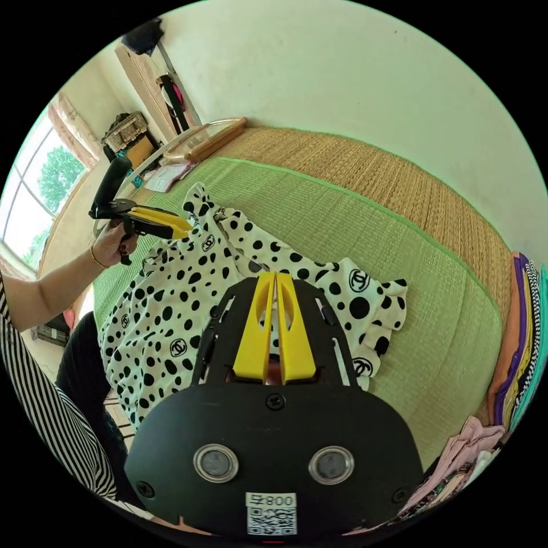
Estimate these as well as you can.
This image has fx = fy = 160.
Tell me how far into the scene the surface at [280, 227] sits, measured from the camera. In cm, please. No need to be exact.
It's 31cm away.
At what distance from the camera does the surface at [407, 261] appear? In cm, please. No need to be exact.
About 23cm from the camera.
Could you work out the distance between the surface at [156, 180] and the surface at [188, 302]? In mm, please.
Close to 696mm.
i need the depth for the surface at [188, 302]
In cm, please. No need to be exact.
Maybe 28cm.
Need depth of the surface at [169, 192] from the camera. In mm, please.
Roughly 482mm.
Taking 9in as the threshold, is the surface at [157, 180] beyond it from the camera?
Yes.
